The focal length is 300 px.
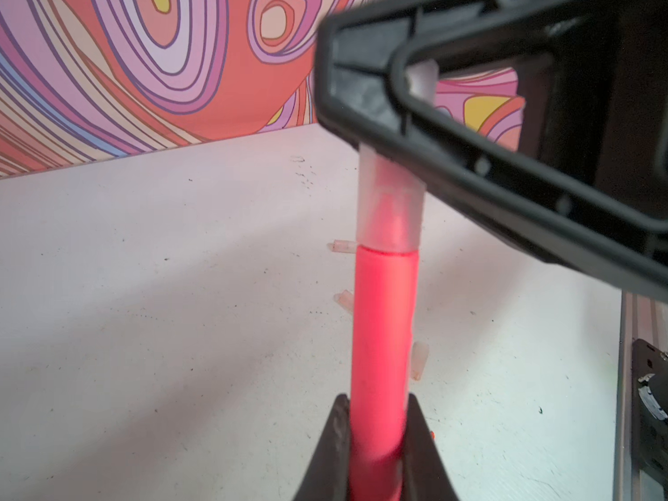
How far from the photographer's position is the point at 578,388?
31.5cm

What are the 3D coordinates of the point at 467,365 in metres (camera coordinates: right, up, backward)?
(0.148, -0.118, -0.318)

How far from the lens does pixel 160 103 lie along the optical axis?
1.709ft

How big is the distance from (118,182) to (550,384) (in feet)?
1.97

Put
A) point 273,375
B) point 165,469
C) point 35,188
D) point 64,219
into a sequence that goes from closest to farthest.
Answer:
point 165,469 < point 273,375 < point 64,219 < point 35,188

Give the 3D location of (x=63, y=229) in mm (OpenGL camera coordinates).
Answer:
(-299, 22, -376)

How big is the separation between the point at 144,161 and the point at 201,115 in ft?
0.45

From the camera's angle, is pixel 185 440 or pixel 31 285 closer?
pixel 185 440

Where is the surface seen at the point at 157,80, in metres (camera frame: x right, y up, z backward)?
(-0.271, 0.251, -0.502)

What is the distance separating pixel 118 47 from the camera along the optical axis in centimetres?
45.1

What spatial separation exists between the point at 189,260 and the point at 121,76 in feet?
0.99

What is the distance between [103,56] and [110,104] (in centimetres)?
6.1

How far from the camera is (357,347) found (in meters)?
0.07

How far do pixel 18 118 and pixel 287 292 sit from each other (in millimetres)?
402

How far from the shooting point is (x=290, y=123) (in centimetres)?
72.4

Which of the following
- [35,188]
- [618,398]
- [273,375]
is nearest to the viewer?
[273,375]

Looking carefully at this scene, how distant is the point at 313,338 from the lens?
12.56 inches

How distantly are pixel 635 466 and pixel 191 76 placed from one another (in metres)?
0.76

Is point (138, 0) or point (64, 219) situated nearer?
point (64, 219)

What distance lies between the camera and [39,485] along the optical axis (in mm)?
219

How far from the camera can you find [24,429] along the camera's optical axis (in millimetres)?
240

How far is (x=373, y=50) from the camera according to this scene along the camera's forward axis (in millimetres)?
56

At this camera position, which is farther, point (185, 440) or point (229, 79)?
point (229, 79)
